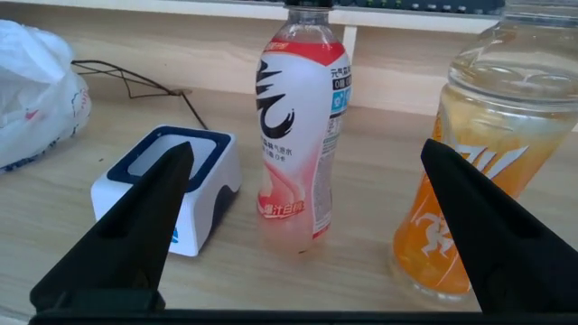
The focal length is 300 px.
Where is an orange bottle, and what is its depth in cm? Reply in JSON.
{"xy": [436, 224], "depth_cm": 19.5}
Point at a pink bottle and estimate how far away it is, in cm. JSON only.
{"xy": [302, 135], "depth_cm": 18.9}
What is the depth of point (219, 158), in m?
0.26
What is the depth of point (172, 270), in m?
0.24
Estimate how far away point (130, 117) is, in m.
0.49
